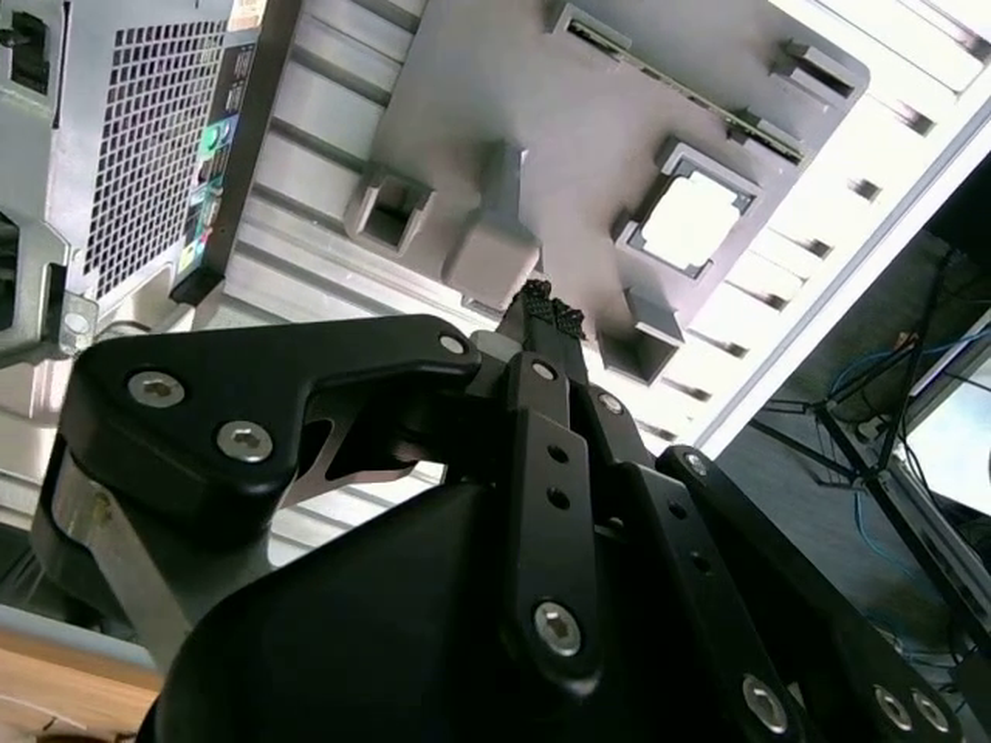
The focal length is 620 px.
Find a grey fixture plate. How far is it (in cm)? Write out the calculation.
Pixel: (486, 78)
Endpoints: (402, 73), (779, 201)
Apparent span = √((779 - 402)² + (201 - 73)²) = 398 px
True span ≈ 21.9 cm
Depth = focal length · true span / apparent span = 620 · 21.9 / 398 = 34.1 cm
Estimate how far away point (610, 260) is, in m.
0.368
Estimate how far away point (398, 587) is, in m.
0.067
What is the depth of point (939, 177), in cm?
34.1
